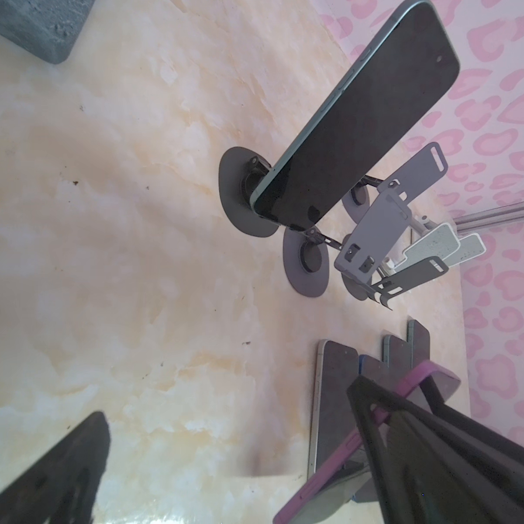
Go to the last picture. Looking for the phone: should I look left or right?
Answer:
right
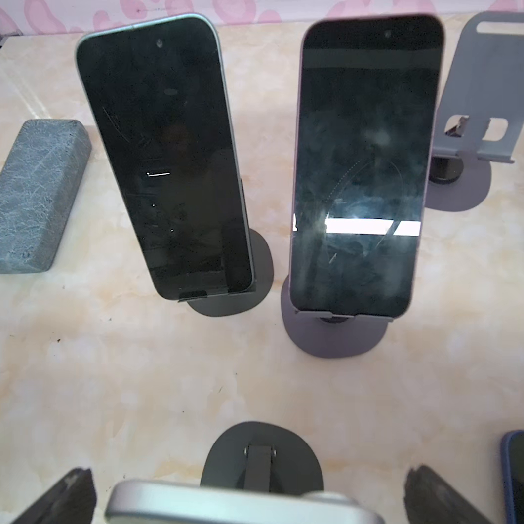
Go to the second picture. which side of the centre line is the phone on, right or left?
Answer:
left
